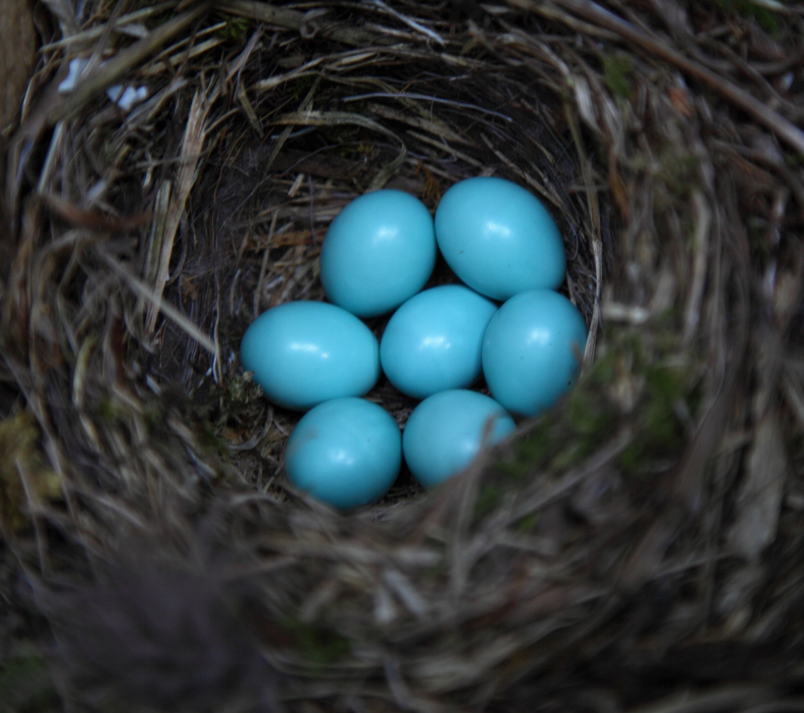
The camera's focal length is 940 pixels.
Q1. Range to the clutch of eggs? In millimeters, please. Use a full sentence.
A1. The clutch of eggs lies at roughly 129 mm from the camera.

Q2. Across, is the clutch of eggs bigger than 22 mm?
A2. yep

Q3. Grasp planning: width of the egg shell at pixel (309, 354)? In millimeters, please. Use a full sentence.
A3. The physical width of the egg shell at pixel (309, 354) comes out to 15 mm.

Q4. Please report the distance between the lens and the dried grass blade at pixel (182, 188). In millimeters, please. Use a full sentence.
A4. The distance from the camera to the dried grass blade at pixel (182, 188) is 125 mm.

